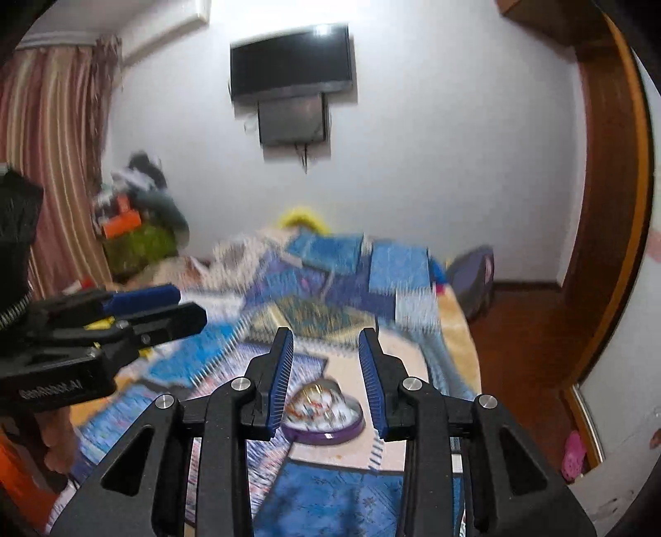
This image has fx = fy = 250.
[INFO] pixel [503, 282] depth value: 60.2 inches
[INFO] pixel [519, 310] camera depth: 52.8 inches
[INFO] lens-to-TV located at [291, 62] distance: 41.8 inches
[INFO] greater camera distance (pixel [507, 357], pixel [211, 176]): pixel [211, 176]
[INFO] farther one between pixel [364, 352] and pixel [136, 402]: pixel [136, 402]
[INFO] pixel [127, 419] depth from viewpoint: 9.9 inches
